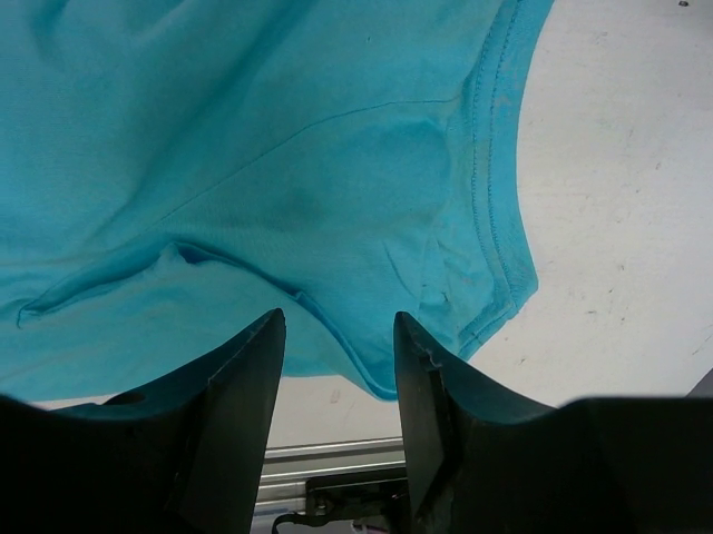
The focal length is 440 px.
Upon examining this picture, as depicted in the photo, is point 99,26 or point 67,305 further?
point 67,305

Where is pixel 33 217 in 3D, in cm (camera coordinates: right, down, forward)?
(-12.4, -2.2, 16.5)

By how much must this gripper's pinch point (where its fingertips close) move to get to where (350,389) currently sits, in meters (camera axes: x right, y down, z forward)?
(0.002, 0.061, 0.143)

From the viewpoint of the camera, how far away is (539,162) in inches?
8.08

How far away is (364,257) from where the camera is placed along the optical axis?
0.20 m

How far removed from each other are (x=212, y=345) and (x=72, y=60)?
13.6cm

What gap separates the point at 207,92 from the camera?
150 millimetres

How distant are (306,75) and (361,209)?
56 mm

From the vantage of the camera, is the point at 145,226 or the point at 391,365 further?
the point at 391,365

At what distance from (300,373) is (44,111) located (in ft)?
0.56

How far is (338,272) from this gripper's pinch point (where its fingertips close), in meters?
0.06

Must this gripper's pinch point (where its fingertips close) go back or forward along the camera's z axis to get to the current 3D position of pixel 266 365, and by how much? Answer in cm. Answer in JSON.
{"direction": "back", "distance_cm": 2.7}

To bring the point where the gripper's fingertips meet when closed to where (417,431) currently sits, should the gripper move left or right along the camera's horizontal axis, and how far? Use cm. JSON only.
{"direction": "right", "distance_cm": 2.0}

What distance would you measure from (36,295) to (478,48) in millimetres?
206

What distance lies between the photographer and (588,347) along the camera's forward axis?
1.006 ft

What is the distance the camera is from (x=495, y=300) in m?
0.25

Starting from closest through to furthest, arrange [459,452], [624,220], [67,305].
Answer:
1. [459,452]
2. [67,305]
3. [624,220]

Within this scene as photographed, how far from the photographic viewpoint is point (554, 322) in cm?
28.2

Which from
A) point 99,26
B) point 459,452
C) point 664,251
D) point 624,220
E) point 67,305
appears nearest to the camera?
point 459,452

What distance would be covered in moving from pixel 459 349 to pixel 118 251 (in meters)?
0.19

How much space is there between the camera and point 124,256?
0.588ft

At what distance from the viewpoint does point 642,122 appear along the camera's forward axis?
0.20m

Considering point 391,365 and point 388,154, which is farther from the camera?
point 391,365

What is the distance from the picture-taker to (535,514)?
0.05 metres

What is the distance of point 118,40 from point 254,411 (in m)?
0.12

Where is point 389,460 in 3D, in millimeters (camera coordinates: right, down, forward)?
(27, 156, 363)

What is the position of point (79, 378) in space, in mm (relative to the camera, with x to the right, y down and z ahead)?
(-152, 58, 237)
